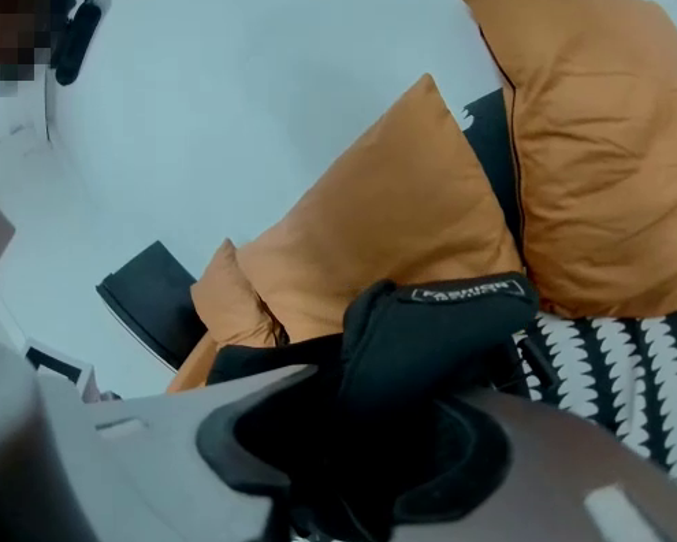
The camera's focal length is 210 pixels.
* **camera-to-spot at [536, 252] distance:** 21 centimetres
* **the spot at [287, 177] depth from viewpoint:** 48 centimetres
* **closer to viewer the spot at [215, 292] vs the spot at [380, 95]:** The spot at [380, 95]
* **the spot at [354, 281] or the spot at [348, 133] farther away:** The spot at [348, 133]
